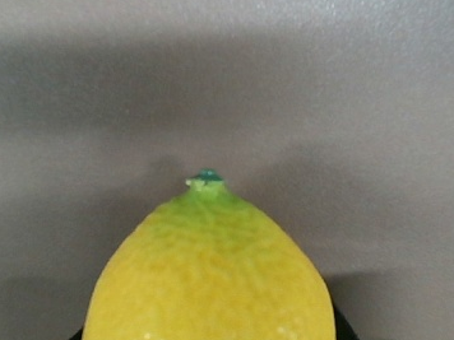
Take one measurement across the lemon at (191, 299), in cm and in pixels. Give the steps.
True size ≈ 5.5 cm
Edges: (91, 299), (329, 299)
Size in pixels = 329 - 91 = 238 px
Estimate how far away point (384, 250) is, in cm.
15.8
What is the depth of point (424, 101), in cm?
14.9
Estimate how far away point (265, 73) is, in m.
0.146
